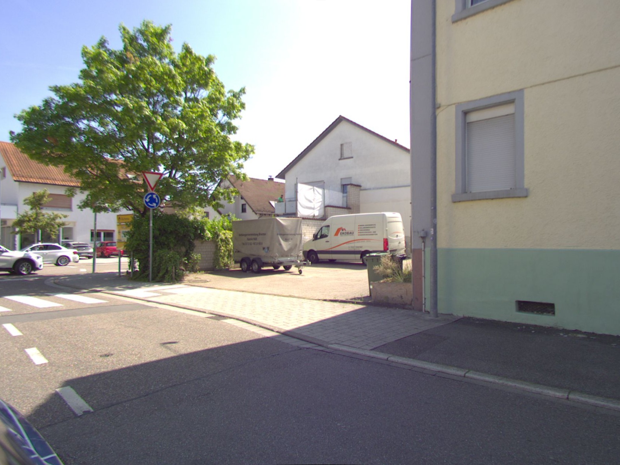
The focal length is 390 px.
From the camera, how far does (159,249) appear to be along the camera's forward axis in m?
15.6

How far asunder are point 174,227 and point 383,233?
9407mm

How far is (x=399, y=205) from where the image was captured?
2544 cm

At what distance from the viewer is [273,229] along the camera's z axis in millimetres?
16313

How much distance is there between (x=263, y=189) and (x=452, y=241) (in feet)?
157

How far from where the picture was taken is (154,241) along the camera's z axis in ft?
51.3

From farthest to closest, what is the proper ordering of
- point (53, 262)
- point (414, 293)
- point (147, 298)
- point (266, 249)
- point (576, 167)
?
point (53, 262)
point (266, 249)
point (147, 298)
point (414, 293)
point (576, 167)

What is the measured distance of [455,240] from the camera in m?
7.20

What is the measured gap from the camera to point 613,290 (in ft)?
18.2

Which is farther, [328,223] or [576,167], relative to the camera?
[328,223]

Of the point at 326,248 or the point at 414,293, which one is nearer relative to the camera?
the point at 414,293

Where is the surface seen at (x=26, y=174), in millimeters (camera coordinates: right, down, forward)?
(-25304, -5015, 35503)

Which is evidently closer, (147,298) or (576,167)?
(576,167)

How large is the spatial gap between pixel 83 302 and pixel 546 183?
10.9 metres

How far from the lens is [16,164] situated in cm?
3638

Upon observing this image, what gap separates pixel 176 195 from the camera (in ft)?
50.3

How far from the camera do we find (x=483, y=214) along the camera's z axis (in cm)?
685

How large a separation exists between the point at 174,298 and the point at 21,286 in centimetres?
748

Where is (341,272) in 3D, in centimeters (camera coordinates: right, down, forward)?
(147, 176, 1760)

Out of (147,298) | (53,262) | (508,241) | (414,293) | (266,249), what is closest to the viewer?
(508,241)

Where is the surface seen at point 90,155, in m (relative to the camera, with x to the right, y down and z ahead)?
(-7.58, -2.56, 13.61)

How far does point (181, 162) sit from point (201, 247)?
13.0ft

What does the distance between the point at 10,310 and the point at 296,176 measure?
24.0 m
